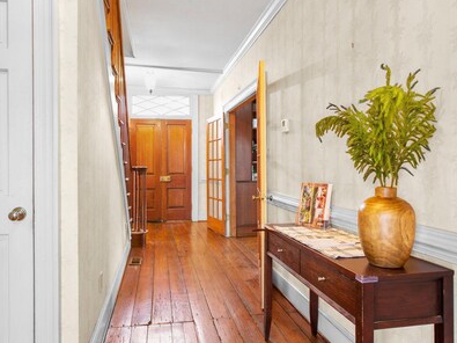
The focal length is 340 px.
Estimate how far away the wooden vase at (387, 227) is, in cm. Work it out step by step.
Edges: (387, 187), (387, 269)
Actual size ~ 30.9 cm
Apparent size = 269 - 187 = 82 px
Distance = focal length * actual size / apparent size = 340 * 30.9 / 82 = 128.1 cm
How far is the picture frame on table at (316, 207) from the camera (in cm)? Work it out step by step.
Edges: (314, 182), (314, 226)
Actual size ~ 29.3 cm
Apparent size = 226 - 182 = 44 px
Distance = focal length * actual size / apparent size = 340 * 29.3 / 44 = 226.4 cm
